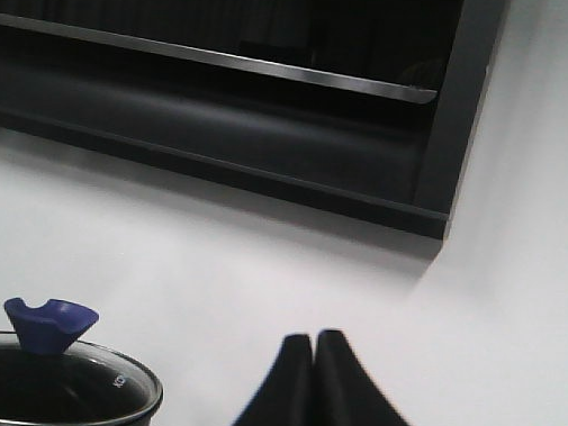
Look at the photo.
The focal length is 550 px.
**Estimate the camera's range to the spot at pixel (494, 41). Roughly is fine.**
About 19 inches.

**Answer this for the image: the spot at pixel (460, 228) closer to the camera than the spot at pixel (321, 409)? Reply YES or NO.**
NO.

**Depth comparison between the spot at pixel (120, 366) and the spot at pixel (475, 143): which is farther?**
The spot at pixel (475, 143).

